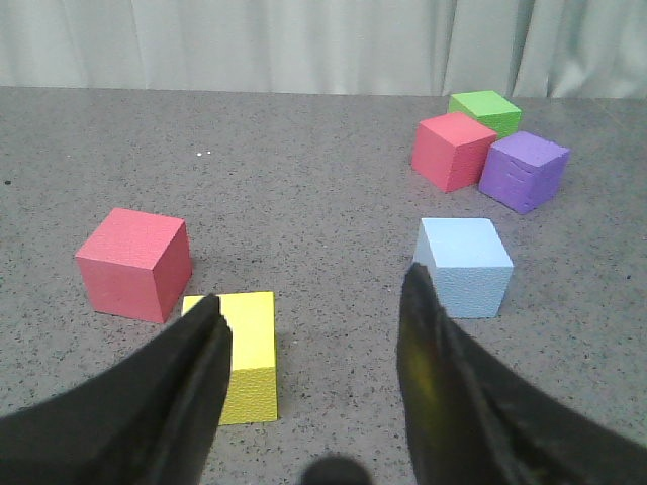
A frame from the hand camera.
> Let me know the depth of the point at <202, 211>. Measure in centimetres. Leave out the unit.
51.2
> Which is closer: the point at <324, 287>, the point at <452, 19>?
point at <324, 287>
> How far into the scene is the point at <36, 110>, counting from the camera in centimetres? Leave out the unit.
67.3
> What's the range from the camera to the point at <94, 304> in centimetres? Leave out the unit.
39.6
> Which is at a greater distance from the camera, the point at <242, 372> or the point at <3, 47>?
point at <3, 47>
